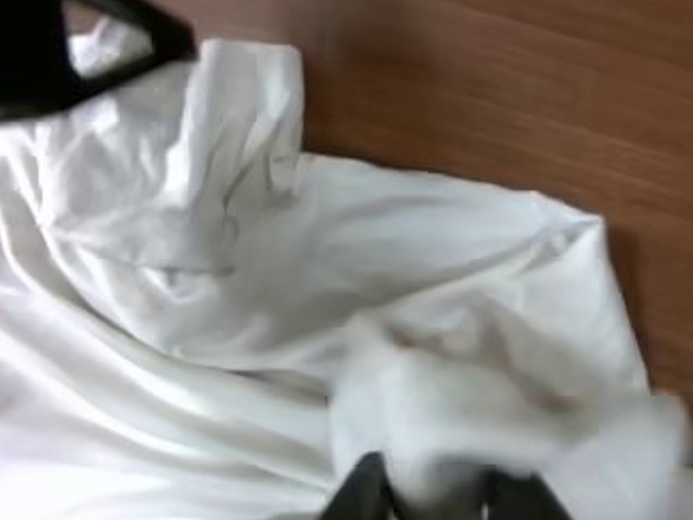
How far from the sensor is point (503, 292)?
0.31 metres

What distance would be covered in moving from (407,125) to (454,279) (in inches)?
3.15

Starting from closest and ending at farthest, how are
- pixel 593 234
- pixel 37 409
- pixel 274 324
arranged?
1. pixel 593 234
2. pixel 274 324
3. pixel 37 409

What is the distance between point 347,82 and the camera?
353 millimetres

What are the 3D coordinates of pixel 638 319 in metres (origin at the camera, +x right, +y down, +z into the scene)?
(0.127, 0.026, 0.289)

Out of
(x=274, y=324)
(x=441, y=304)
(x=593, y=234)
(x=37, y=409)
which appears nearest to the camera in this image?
(x=593, y=234)

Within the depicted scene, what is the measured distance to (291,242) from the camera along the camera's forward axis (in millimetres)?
350

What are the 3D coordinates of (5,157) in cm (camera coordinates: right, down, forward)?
(-18.9, -5.8, 42.0)

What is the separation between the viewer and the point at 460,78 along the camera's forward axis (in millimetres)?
331

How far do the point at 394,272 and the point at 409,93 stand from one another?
0.09m

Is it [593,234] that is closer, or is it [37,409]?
[593,234]

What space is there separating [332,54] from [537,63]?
0.11m

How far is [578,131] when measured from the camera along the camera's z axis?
1.010 ft

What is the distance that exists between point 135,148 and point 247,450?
0.537 ft

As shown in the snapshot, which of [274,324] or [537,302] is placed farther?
[274,324]

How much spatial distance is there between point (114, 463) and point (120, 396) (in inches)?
1.26

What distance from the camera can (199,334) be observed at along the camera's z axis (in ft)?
1.18

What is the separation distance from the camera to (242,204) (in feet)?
1.19

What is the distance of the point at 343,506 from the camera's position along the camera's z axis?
0.253 feet

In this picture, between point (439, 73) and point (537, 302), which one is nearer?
point (537, 302)

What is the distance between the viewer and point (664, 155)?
29.2cm

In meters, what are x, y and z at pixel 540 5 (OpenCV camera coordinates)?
(0.094, -0.123, 0.321)

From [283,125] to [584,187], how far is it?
0.15 meters
